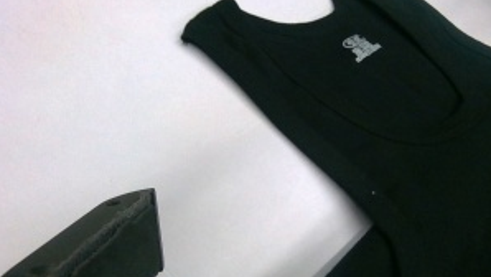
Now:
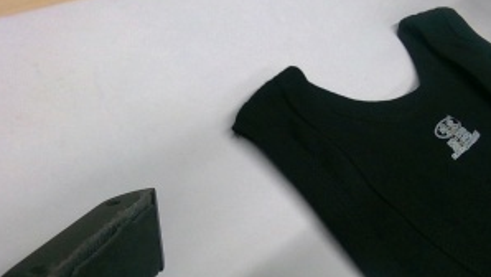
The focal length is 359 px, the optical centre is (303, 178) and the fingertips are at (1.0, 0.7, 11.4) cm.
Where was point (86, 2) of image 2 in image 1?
out of view
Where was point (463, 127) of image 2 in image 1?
[367, 41]
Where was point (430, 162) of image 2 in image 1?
[337, 62]
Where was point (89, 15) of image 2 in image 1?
out of view
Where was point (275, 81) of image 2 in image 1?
[215, 8]
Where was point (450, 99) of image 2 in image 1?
[358, 22]
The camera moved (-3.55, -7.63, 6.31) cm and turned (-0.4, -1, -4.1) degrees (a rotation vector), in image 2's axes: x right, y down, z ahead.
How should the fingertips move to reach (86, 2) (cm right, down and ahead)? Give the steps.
Same point in image 1: out of view, so can't triangulate
Depth ≈ 19.7 cm
Right of the camera ≈ -12.0 cm
Down from the camera ≈ -9.8 cm
Offset = (right, down, depth) - fingertips = (-12.0, -9.8, 19.7) - (1.0, 0.7, 11.4) = (-13.0, -10.5, 8.3) cm
Would closing now pinch that exact spot? no
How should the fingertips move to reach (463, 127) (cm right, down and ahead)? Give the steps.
Same point in image 1: (367, 41)
Lens distortion: small
Without the rotation = (367, 41) rotated by (0.4, 1, 4.1) degrees = (383, 43)
Parallax in y = 43 - 127 = -84 px
Pixels from centre = 43 - 178 = -135 px
Depth = (focal length * move down - pixels from centre * move ahead) / parallax = (359 * (-7.63) - (-135) * 6.31) / (-84) = (-2739.17 - (-851.85)) / (-84) = -1887.32 / (-84) = 22.5 cm
Right of the camera = (x - centre x) * depth / focal length = (463 - 303) * 22.5 / 359 = 10.0 cm
Down from the camera = (y - centre y) * depth / focal length = (127 - 178) * 22.5 / 359 = -3.2 cm
Offset = (right, down, depth) - fingertips = (10.0, -3.2, 22.5) - (1.0, 0.7, 11.4) = (9.0, -3.9, 11.1) cm
Would closing now pinch that exact spot? no
